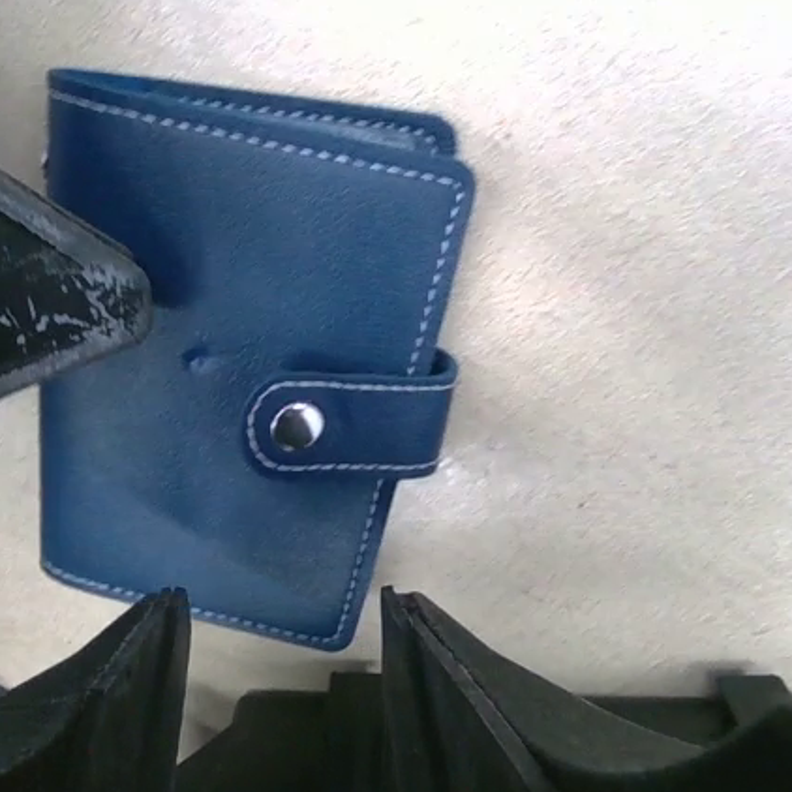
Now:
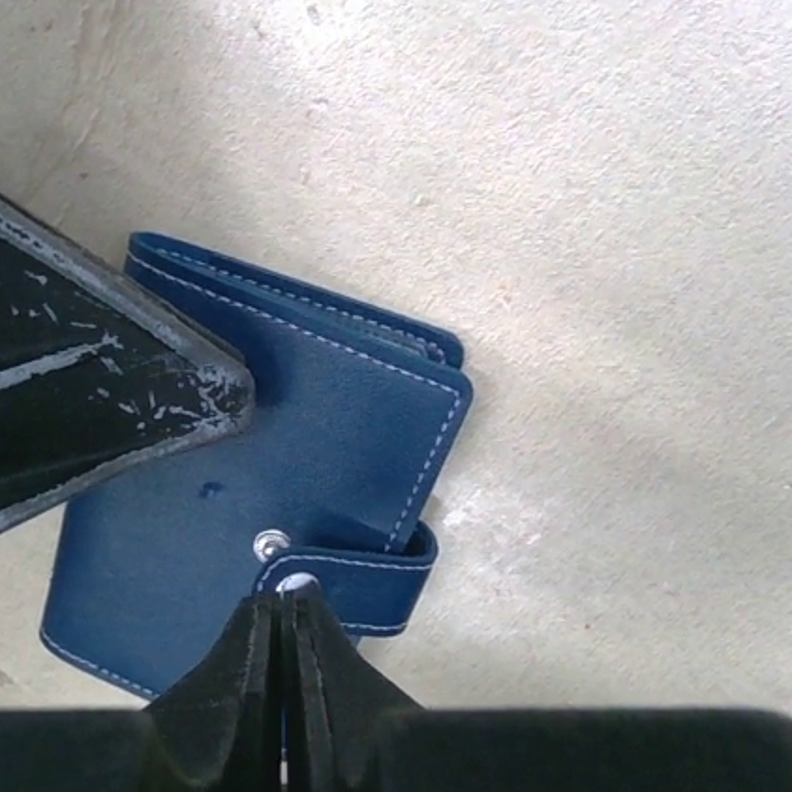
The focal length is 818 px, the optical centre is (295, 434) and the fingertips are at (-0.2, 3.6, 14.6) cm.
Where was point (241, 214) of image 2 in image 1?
[200, 38]
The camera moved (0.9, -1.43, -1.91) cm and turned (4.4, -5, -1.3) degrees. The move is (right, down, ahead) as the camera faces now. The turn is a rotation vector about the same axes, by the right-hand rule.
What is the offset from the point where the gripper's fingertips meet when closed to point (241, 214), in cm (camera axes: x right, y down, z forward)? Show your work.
In image 1: (200, 38)
Lens distortion: small
With the camera's turn undone = (200, 38) rotated by (-4.4, 5, 1.3) degrees = (282, 114)
Parallax in y = 114 − 214 = -100 px
Pixels from centre = 114 − 434 = -320 px
Depth = (focal length × move down − pixels from centre × move ahead) ÷ parallax = (818 × (-1.43) − (-320) × (-1.91)) ÷ (-100) = (-1169.74 − 611.2) ÷ (-100) = -1780.94 ÷ (-100) = 17.8 cm
Right of the camera = (x − centre x) × depth ÷ focal length = (241 − 295) × 17.8 ÷ 818 = -1.2 cm
Down from the camera = (y − centre y) × depth ÷ focal length = (214 − 434) × 17.8 ÷ 818 = -4.8 cm
Offset = (right, down, depth) − fingertips = (-1.2, -4.8, 17.8) − (-0.2, 3.6, 14.6) = (-1.0, -8.4, 3.2) cm
Between the fingers? no
